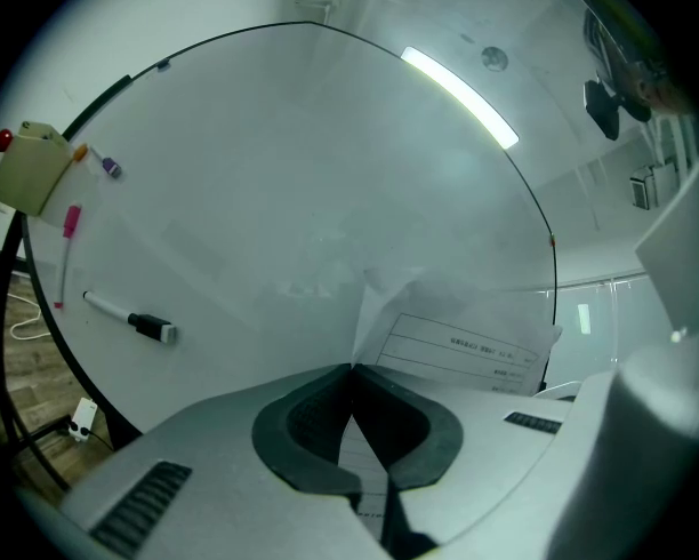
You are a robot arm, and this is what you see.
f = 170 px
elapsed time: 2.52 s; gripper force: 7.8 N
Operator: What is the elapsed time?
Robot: 2.52 s
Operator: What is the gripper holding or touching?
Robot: It appears to be holding a sheet of white paper with printed lines and text.
Operator: Who is nearer to the camera, the whiteboard at (x=270, y=162) or point (x=458, y=141)?
Robot: whiteboard at (x=270, y=162)
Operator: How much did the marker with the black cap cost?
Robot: The photo can't tell us what that marker cost.
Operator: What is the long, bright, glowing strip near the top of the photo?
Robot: It is a ceiling light, or its reflection.
Operator: How much further from the camera does point (x=436, y=164) appear to be than point (x=263, y=231) (mm)? Just the number.
Robot: 78
